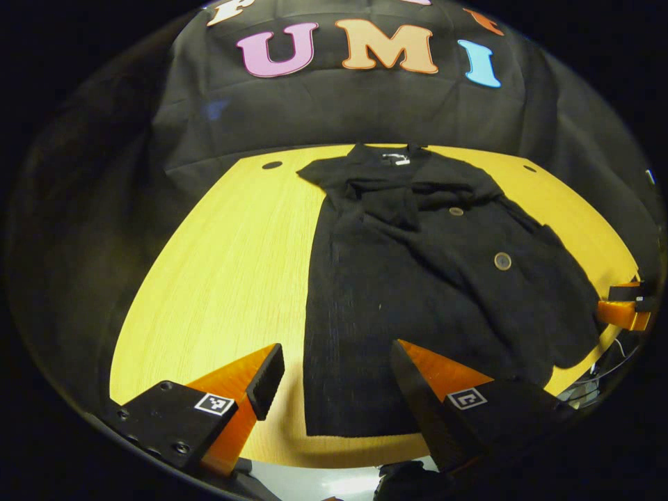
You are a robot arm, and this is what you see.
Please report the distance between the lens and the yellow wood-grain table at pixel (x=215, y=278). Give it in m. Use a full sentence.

The yellow wood-grain table at pixel (x=215, y=278) is at a depth of 0.218 meters.

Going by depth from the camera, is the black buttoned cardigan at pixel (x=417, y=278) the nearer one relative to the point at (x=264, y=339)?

no

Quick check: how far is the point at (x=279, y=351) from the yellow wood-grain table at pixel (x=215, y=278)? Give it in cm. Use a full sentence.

The estimated distance from the yellow wood-grain table at pixel (x=215, y=278) to the point at (x=279, y=351) is 13.7 centimeters.

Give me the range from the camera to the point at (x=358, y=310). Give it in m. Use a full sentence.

In this image, the depth of the point at (x=358, y=310) is roughly 0.176 meters.

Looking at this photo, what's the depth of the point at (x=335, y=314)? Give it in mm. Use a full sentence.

In camera coordinates, the point at (x=335, y=314) has a depth of 176 millimeters.

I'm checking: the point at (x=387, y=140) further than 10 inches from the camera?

yes

